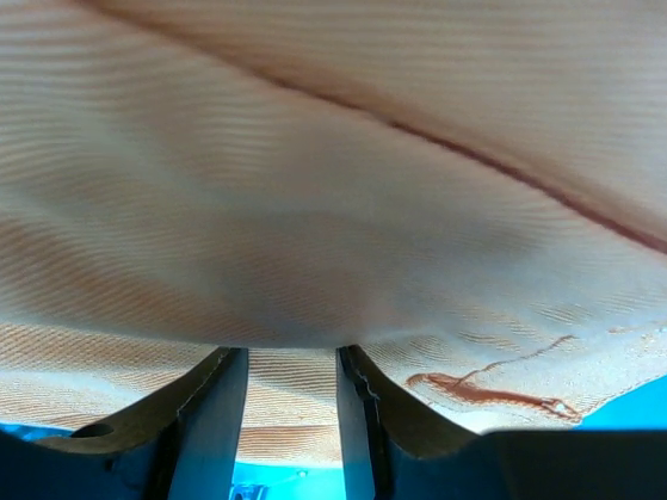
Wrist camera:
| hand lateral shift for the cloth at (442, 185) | Right 31mm. |
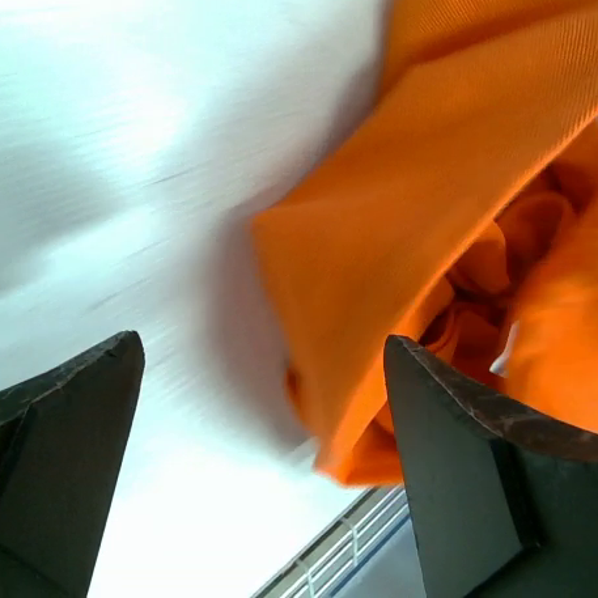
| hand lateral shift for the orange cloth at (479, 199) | Right 82mm. |
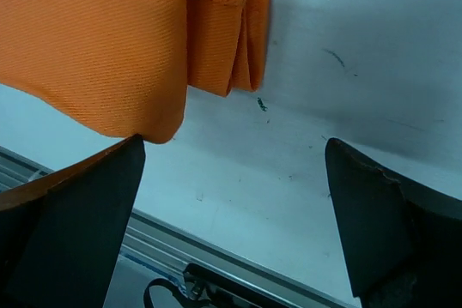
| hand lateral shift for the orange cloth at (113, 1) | Left 41mm. |
